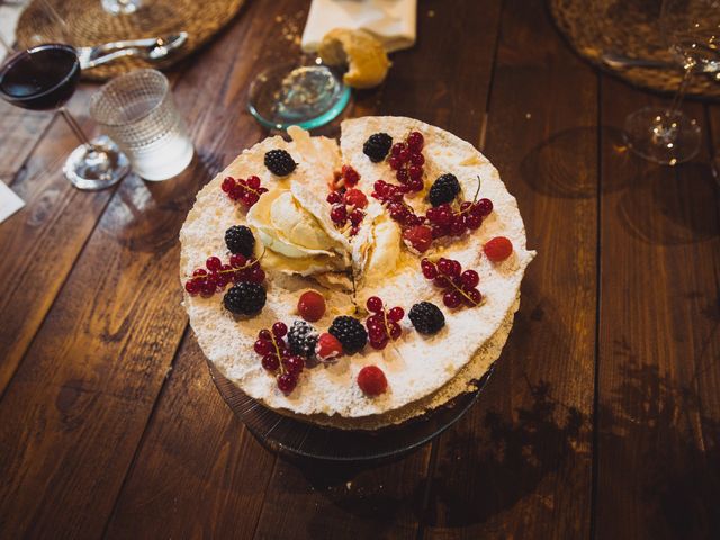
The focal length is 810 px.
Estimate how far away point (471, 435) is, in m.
0.60
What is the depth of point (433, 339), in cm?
54.9
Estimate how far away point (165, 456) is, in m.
0.61
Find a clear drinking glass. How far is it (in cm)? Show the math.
Pixel: (144, 123)
Endpoints: (115, 79), (178, 173)
Size in pixels = √((178 − 115)² + (173 − 79)²) = 113 px
Physical size ≈ 10.2 cm
Distance = focal length × physical size ÷ size in pixels = 810 × 10.2 ÷ 113 = 73.1 cm
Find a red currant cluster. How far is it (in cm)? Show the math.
Pixel: (224, 275)
Endpoints: (185, 285), (259, 266)
Size in pixels = √((259 − 185)² + (285 − 266)²) = 76 px
Physical size ≈ 5.4 cm
Distance = focal length × physical size ÷ size in pixels = 810 × 5.4 ÷ 76 = 57.6 cm
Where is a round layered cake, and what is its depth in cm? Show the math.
Pixel: (356, 272)
Endpoints: (187, 296), (524, 245)
Size in pixels = √((524 − 187)² + (296 − 245)²) = 341 px
Physical size ≈ 24.1 cm
Distance = focal length × physical size ÷ size in pixels = 810 × 24.1 ÷ 341 = 57.2 cm
